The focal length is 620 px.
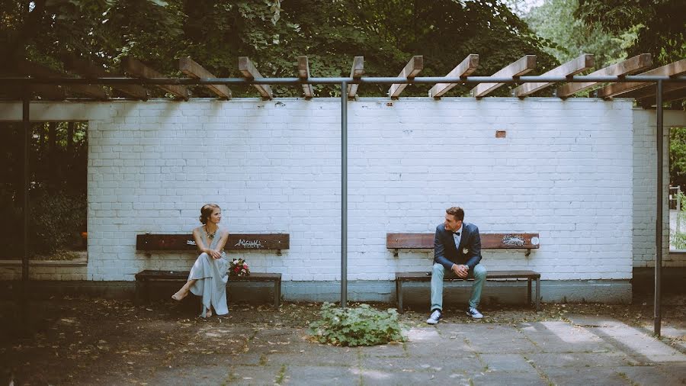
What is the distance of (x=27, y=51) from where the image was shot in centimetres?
1043

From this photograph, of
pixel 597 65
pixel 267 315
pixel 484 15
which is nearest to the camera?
pixel 267 315

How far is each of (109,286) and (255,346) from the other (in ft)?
10.1

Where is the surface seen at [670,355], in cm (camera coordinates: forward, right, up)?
(549, 288, -143)

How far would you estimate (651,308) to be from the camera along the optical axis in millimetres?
7691

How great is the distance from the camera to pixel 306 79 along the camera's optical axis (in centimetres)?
598

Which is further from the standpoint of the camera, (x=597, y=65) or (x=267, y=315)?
(x=597, y=65)

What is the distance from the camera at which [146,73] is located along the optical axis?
5.95 m

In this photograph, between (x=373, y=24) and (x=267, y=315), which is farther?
(x=373, y=24)

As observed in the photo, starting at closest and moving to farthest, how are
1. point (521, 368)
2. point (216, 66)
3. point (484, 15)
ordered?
point (521, 368)
point (216, 66)
point (484, 15)

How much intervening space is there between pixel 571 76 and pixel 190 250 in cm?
491

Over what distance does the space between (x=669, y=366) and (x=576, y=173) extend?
3.25 m

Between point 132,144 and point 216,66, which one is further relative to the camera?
point 216,66

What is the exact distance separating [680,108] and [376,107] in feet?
19.3

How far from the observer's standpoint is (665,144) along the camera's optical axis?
905 centimetres

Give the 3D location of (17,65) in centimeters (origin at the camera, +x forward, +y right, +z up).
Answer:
(586, -305, 119)

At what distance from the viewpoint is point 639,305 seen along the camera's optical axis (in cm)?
788

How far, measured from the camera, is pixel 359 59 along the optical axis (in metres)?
5.69

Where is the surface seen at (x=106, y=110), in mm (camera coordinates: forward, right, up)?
(7980, -3030, 1059)

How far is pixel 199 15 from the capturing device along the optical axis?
10.4 m

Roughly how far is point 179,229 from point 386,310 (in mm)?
2814

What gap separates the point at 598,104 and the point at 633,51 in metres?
4.33

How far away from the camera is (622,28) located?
10.3 m
